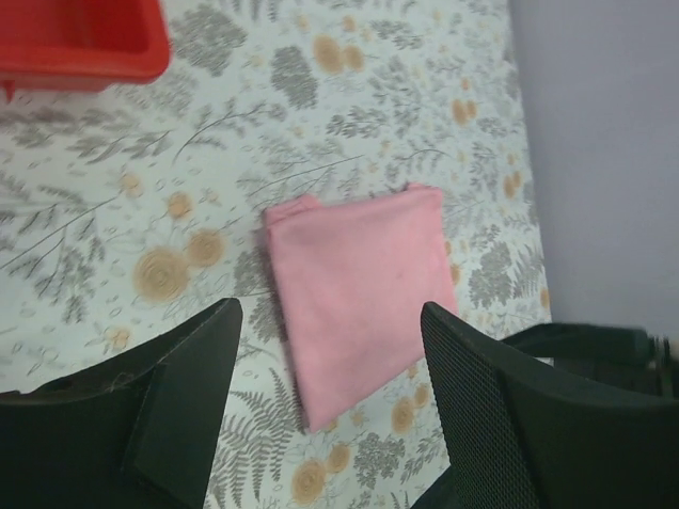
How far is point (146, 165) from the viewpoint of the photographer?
30.3 cm

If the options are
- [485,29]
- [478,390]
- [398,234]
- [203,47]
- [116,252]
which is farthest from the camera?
[485,29]

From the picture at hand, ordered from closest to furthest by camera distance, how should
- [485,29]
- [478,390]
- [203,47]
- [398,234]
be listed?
[478,390], [203,47], [398,234], [485,29]

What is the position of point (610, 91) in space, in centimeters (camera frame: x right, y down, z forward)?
(46.0, -27.7, 71.5)

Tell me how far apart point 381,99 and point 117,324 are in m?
0.376

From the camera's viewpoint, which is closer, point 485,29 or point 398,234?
point 398,234

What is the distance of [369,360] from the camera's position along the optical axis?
449 mm

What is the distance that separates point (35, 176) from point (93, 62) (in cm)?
9.2

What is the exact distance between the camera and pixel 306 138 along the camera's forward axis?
412mm

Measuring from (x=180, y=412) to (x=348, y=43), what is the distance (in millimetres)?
459

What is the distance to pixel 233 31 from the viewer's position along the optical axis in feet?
1.183

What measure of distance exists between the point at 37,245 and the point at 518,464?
0.287 meters

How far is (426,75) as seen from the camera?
56.7 cm

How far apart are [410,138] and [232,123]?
0.256 metres

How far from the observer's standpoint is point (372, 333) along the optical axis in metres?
0.444

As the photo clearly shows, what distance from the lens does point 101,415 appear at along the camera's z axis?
0.061 m

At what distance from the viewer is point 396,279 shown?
18.44 inches

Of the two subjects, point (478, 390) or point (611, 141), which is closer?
point (478, 390)

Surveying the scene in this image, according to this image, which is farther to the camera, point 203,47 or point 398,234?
point 398,234

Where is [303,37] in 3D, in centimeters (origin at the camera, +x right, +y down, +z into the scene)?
(-3.6, -21.7, 41.8)

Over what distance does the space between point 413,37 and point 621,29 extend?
398mm

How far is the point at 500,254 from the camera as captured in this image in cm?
69.0

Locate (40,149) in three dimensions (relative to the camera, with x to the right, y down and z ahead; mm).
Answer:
(-188, -66, 257)
